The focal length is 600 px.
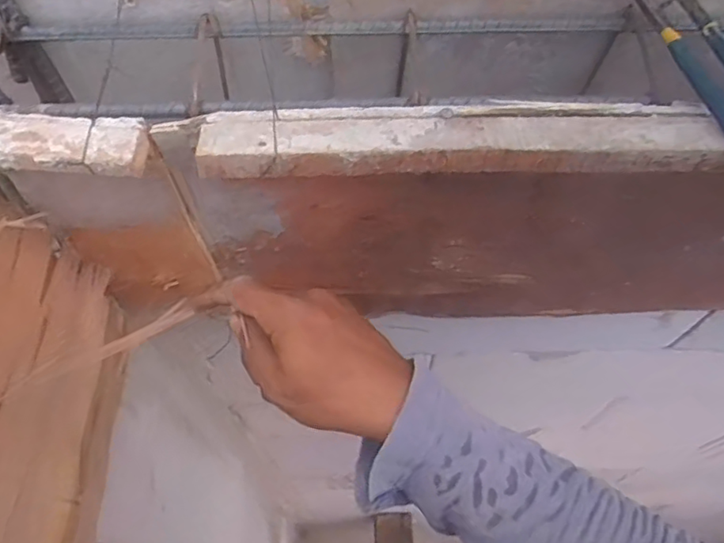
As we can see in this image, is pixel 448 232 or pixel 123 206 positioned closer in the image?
pixel 123 206

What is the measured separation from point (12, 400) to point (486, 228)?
0.359 m

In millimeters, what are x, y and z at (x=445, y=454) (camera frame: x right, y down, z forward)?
(50, 107, 367)

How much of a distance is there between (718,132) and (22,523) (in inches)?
20.20

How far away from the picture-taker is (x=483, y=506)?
0.371m

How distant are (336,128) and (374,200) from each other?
3.67 inches

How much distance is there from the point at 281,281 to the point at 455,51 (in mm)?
246

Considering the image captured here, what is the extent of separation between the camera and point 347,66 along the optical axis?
46.7 centimetres

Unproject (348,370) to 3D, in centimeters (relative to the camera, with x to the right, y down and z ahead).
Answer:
(-0.8, 5.9, 37.0)

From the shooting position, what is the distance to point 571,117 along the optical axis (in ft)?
1.167

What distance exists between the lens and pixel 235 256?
1.686 feet

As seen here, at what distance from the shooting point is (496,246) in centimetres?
50.1

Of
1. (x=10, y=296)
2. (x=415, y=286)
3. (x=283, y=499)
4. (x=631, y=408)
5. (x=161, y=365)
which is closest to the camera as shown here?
(x=10, y=296)

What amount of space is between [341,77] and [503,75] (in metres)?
0.138

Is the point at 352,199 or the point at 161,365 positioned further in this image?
the point at 161,365

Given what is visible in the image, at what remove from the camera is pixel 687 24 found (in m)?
0.390

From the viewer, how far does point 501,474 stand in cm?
37.3

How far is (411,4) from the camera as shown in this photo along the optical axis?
1.365 feet

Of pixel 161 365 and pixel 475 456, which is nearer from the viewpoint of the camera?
pixel 475 456

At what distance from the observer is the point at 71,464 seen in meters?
0.487

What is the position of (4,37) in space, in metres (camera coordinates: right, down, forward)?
(-0.253, -0.167, 0.417)

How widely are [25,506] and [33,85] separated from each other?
0.319 metres

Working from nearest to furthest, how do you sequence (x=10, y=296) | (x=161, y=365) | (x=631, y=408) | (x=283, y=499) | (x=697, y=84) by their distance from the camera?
1. (x=697, y=84)
2. (x=10, y=296)
3. (x=161, y=365)
4. (x=631, y=408)
5. (x=283, y=499)
